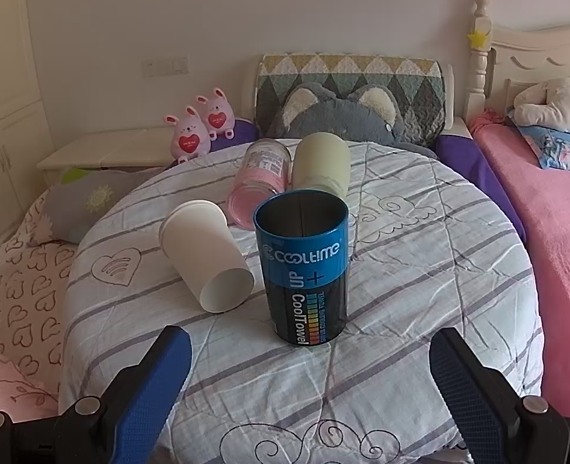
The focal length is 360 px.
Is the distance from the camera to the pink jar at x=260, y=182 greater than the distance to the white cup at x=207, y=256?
Yes
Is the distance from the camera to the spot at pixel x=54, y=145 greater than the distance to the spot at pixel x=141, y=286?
Yes
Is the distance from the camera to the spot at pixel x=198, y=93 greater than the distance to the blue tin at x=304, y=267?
Yes
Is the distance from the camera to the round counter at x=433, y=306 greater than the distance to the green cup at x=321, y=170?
No
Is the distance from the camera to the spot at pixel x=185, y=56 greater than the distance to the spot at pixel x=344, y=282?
Yes
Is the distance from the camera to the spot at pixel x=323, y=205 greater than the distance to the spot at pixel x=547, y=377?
No
